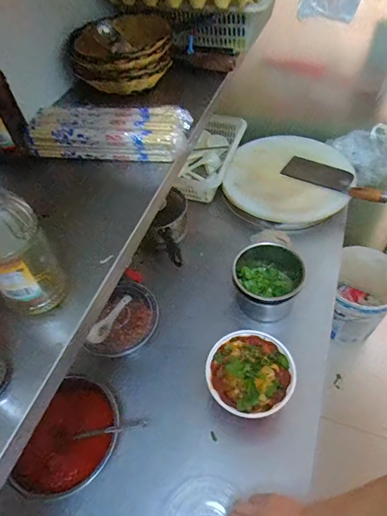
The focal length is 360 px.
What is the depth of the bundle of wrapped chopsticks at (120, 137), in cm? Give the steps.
Endpoints: (27, 130), (190, 130)
True span ≈ 25.6 cm
Span in the image = 190 - 27 = 163 px
Depth = focal length · true span / span in the image = 360 · 25.6 / 163 = 56.5 cm
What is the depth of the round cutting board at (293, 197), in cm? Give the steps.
Endpoints: (224, 173), (354, 173)
True span ≈ 37.8 cm
Span in the image = 354 - 224 = 130 px
Depth = focal length · true span / span in the image = 360 · 37.8 / 130 = 104.7 cm
